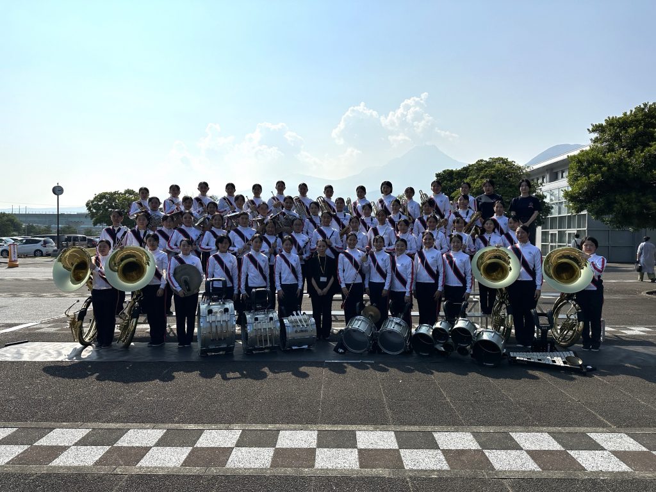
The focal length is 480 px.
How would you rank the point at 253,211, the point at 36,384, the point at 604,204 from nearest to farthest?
the point at 36,384 → the point at 253,211 → the point at 604,204

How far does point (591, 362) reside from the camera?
7.74 meters

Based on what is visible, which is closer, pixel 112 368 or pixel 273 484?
pixel 273 484

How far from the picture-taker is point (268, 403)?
5.79 m

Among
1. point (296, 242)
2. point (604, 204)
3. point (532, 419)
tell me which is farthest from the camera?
point (604, 204)

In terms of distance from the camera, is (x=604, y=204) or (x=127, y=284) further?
(x=604, y=204)

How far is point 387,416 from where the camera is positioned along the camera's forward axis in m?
5.36

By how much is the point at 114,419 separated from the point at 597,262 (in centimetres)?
796

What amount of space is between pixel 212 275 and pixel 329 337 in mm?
2575

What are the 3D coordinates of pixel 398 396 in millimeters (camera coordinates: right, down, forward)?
(882, 1872, 6043)

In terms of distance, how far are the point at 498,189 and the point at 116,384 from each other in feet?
113

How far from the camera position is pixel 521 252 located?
870 cm

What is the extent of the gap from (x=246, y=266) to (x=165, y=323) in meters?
1.82

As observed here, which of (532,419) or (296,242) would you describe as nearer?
(532,419)

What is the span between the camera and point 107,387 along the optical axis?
6410 millimetres

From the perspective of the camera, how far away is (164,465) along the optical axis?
4.22 meters

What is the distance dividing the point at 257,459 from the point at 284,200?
7.72 metres

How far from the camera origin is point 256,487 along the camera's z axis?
3.85 metres

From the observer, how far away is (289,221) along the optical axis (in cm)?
1053

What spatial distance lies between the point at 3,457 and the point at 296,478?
105 inches

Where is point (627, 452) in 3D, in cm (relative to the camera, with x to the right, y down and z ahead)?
(276, 190, 447)

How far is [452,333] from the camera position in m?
7.65

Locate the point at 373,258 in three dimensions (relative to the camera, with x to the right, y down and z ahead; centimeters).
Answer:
(84, 23, 899)
